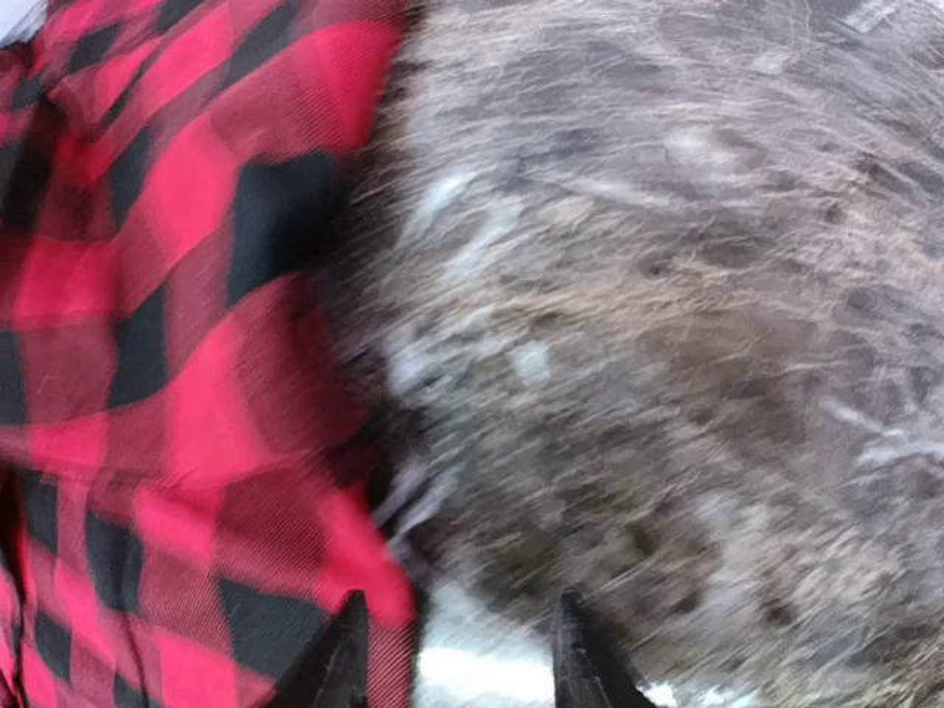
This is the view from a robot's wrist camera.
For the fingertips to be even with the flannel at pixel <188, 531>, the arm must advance 4 cm.
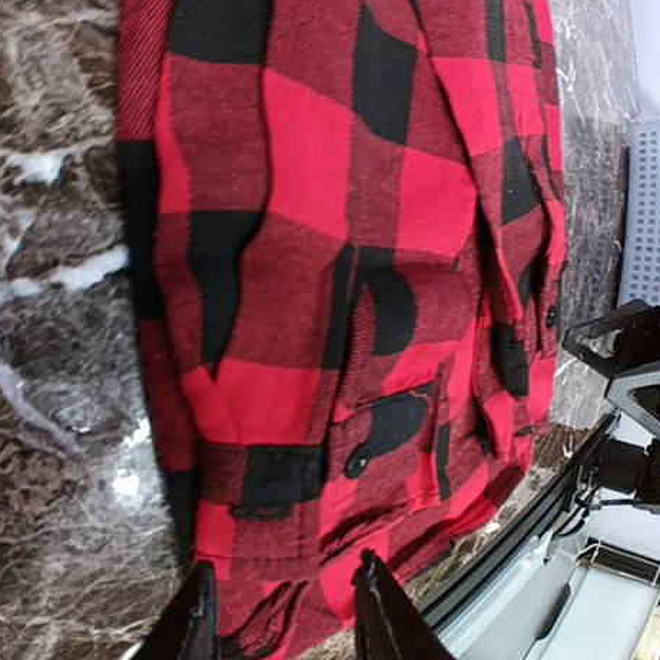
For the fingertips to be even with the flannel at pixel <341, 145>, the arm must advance 7 cm.
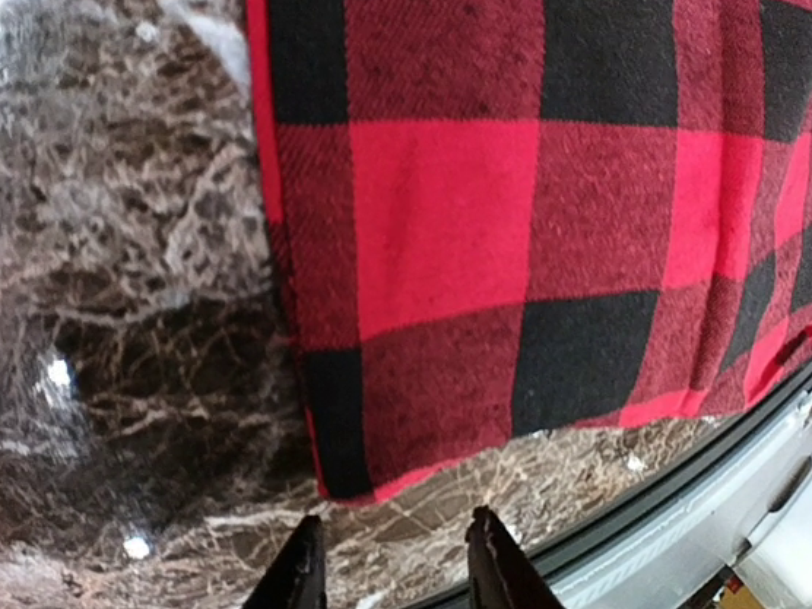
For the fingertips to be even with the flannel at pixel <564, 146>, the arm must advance 3 cm.
